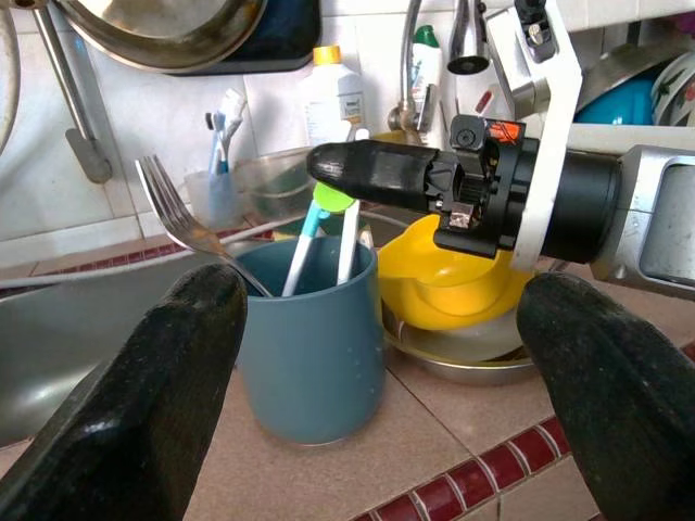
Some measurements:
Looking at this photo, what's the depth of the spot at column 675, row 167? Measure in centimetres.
16.4 centimeters.
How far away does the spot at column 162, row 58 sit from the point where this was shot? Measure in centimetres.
55.3 centimeters.
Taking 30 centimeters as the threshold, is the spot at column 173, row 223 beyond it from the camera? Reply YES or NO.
NO.
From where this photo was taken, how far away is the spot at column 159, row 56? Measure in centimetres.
55.1 centimeters.
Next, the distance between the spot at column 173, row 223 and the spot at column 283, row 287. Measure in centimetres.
7.2 centimeters.
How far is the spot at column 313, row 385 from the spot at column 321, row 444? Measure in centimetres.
4.7 centimeters.
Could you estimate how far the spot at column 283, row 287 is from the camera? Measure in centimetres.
26.0 centimeters.
